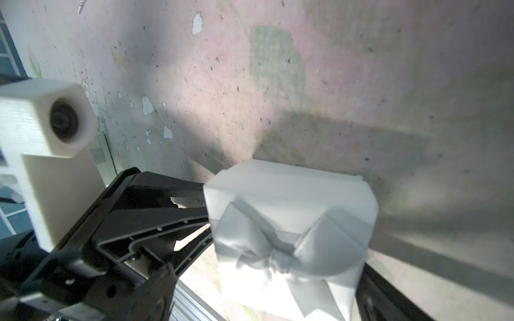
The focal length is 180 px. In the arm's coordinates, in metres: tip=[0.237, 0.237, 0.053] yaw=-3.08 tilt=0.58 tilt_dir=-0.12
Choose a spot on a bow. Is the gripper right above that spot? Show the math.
Bow: pixel (276, 252)
Where the gripper would land: (260, 269)
Offset right in the image ~ 0.010 m
Offset up in the image ~ 0.017 m
Image right, in the arm's axes = (cos(yaw), sin(yaw)) = (cos(-3.08), sin(-3.08)) = (-0.998, -0.062)
Image up, in the arm's axes = (-sin(yaw), cos(yaw)) = (0.062, -0.998)
Move = offset right * image right + offset up * image up = 0.010 * (-0.998, -0.062) + 0.017 * (0.062, -0.998) = (-0.009, -0.018) m
Target = tip + move = (0.237, 0.237) + (-0.009, -0.018) = (0.228, 0.219) m
Length of the move = sqrt((-0.009)**2 + (-0.018)**2) = 0.02012 m
Lined up (within 0.02 m)? 0.02012 >= 0.02, so no
